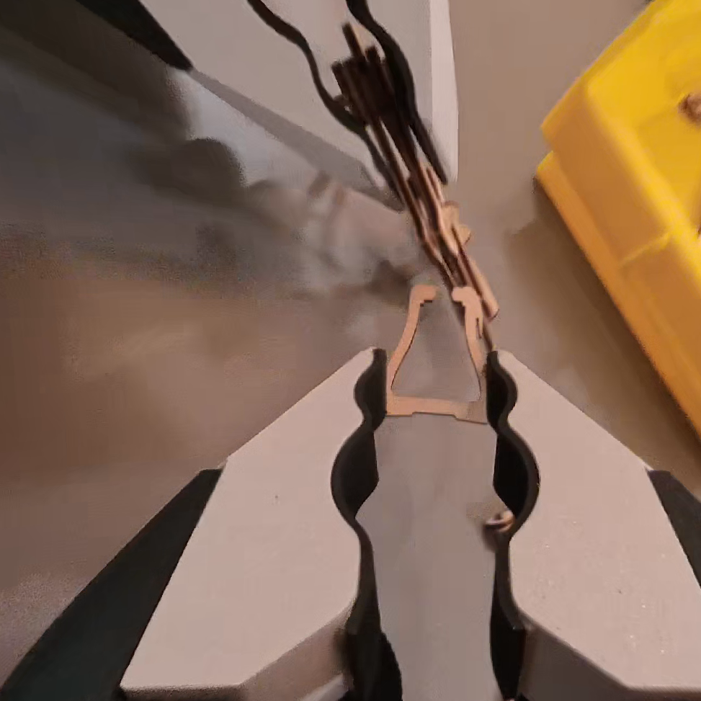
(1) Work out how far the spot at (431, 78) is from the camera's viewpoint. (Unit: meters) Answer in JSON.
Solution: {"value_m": 0.147}
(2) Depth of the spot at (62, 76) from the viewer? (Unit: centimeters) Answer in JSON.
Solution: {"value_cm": 18.9}
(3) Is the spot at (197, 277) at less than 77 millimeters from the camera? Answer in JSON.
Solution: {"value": false}
